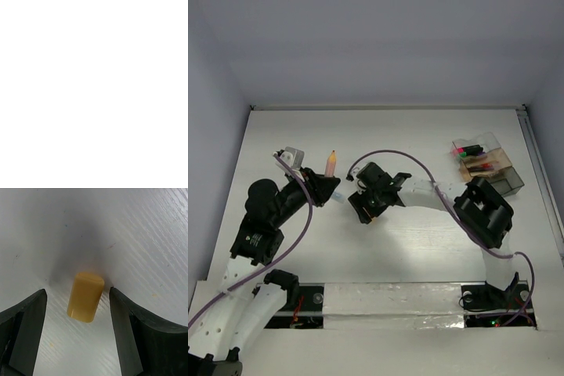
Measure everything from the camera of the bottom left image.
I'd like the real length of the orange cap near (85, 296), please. 1.6 inches
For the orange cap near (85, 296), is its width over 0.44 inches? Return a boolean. True
